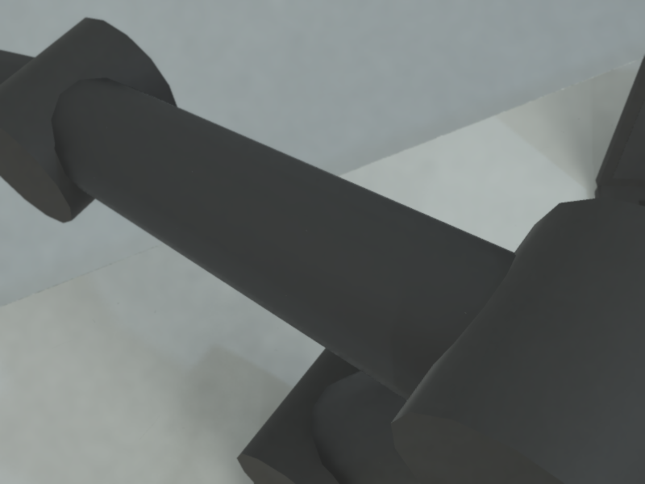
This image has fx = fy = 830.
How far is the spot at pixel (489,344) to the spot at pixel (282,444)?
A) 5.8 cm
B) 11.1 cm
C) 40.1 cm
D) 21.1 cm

D)

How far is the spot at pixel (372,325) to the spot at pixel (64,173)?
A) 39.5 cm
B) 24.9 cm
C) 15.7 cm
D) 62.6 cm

B)

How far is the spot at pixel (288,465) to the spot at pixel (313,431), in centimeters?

2.1 cm.

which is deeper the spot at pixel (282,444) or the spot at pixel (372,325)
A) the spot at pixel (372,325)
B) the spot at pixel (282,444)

B)

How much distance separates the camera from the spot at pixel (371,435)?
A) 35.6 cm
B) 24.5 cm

A)

